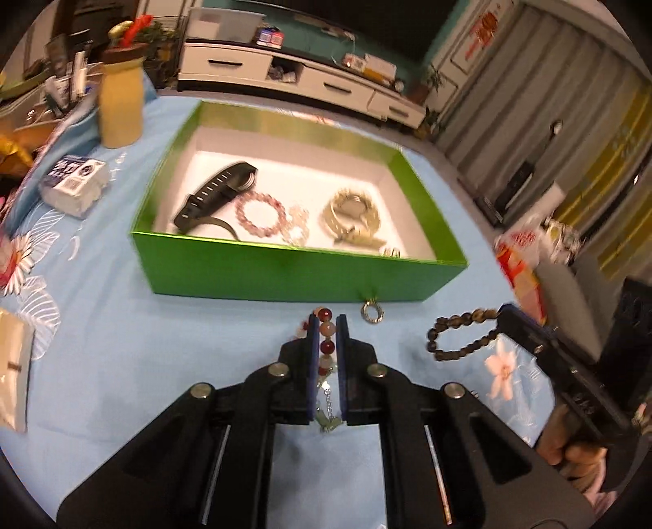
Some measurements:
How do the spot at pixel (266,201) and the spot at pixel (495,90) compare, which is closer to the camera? the spot at pixel (266,201)
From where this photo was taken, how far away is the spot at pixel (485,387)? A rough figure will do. 0.23 m
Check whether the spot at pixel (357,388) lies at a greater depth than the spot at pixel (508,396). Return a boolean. false
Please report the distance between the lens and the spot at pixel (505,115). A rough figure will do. 1.62 m
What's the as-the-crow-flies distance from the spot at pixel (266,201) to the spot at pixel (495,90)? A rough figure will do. 2.74 m
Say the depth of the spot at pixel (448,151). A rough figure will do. 2.32 m
